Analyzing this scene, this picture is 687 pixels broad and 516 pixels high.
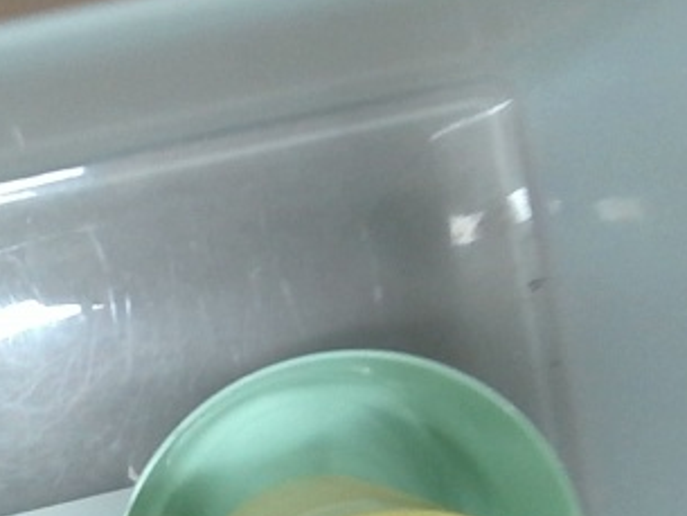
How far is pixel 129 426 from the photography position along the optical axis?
0.794 ft

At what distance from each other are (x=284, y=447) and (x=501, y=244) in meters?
0.095

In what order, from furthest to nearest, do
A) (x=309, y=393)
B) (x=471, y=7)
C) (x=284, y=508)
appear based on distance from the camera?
(x=309, y=393)
(x=471, y=7)
(x=284, y=508)

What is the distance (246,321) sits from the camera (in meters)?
0.250

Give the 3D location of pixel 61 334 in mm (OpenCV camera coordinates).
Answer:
(-79, 21, 239)

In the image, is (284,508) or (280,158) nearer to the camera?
(284,508)

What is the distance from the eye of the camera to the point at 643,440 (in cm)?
23.6

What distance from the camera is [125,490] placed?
24.1 centimetres

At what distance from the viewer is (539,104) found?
259 millimetres

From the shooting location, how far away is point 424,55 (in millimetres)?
223

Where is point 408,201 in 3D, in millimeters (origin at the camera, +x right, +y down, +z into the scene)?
(18, -15, 261)

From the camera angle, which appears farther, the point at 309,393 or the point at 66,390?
the point at 66,390

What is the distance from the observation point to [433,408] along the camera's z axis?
0.216 meters

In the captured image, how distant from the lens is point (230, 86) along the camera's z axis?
210 millimetres

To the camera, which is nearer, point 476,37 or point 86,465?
point 476,37

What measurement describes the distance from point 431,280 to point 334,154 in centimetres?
4.6

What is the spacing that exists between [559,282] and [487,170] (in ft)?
0.127

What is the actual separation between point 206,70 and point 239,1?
0.040 meters

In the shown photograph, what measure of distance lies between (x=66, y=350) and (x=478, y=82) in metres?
0.139

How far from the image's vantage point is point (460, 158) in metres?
0.264

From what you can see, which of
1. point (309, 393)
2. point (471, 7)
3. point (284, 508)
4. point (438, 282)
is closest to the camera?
point (284, 508)

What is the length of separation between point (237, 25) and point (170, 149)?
0.089 metres

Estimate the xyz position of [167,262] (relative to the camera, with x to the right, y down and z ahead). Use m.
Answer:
(-0.050, 0.001, 0.246)
